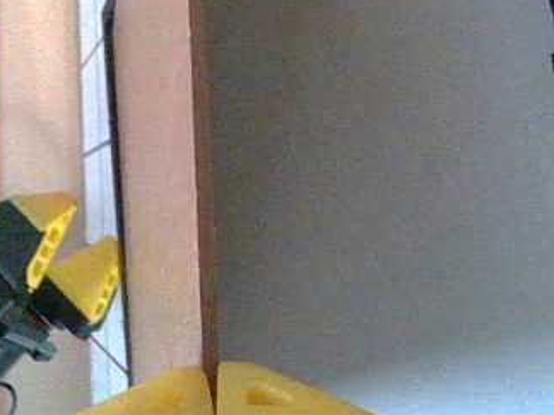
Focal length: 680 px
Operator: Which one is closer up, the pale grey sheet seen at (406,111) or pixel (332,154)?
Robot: the pale grey sheet seen at (406,111)
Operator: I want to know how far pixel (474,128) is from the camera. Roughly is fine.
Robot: 17 cm
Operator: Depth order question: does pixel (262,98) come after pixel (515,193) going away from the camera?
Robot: yes
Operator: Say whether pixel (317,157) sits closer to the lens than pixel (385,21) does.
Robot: no
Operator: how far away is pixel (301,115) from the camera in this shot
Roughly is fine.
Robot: 25 cm
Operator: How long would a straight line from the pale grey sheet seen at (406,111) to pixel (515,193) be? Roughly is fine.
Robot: 5 cm
